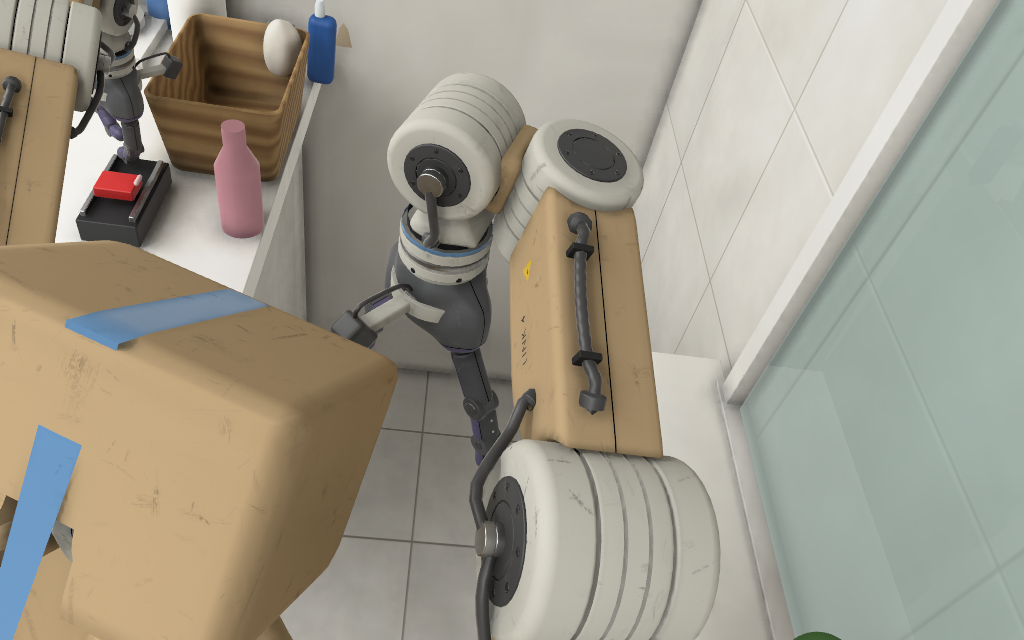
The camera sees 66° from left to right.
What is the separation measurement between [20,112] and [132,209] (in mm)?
411

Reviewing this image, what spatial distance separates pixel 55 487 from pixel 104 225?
30.88 inches

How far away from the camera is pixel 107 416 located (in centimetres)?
30.3

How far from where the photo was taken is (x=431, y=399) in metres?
2.069

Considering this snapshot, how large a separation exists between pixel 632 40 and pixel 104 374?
1.310 m

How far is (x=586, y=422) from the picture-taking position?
1.164 ft

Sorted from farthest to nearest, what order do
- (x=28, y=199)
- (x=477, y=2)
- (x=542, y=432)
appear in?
1. (x=477, y=2)
2. (x=28, y=199)
3. (x=542, y=432)

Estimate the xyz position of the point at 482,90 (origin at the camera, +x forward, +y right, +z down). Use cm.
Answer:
(44.8, -1.7, -13.0)

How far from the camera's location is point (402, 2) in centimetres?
138.8

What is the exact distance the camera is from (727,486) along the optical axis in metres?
0.919

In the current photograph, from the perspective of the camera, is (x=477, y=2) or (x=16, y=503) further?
(x=477, y=2)

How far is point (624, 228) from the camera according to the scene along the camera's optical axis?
421mm

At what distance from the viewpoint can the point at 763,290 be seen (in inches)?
39.33

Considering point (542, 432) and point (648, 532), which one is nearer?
point (648, 532)

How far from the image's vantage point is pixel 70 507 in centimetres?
31.2

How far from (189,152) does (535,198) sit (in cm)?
83.6

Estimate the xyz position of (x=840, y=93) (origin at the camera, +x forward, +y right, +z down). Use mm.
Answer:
(864, 360, -248)

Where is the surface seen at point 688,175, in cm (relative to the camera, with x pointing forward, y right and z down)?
(134.5, 30.1, -24.7)

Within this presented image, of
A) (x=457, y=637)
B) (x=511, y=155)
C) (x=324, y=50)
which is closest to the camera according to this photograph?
(x=511, y=155)

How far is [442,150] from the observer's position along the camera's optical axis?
42.4 cm

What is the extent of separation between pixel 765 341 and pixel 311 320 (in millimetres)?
1338

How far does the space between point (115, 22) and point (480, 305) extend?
25.56 inches
